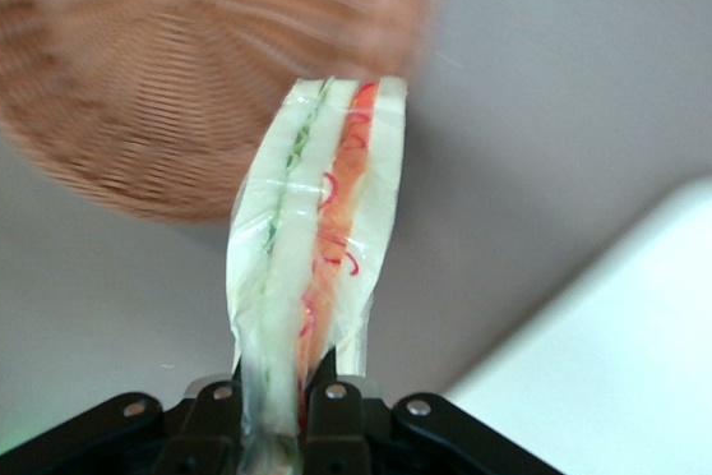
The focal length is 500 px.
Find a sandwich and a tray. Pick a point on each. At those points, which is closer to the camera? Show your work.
Sandwich: pixel (317, 221), depth ≈ 14.2 cm
Tray: pixel (634, 367), depth ≈ 32.8 cm
Compare the depths: 14.2 < 32.8
Answer: sandwich
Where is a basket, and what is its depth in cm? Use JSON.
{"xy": [148, 33], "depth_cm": 31.8}
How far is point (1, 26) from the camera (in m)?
0.32
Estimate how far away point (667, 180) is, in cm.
29.2
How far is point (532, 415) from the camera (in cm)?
35.4
